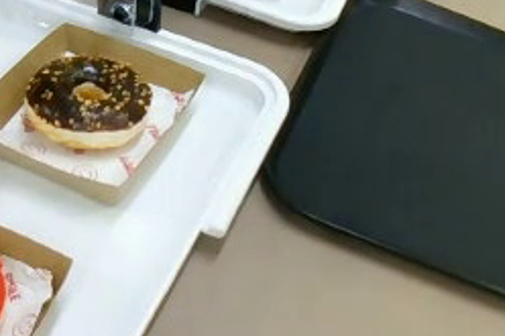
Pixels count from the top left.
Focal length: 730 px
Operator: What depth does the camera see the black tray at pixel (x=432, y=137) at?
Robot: Roughly 59.9 centimeters
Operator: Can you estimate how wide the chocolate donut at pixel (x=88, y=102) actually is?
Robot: Roughly 9.3 centimeters
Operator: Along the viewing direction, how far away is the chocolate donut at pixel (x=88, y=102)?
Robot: Roughly 53.3 centimeters
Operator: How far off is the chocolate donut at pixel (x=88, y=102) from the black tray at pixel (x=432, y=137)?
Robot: Roughly 29.1 centimeters
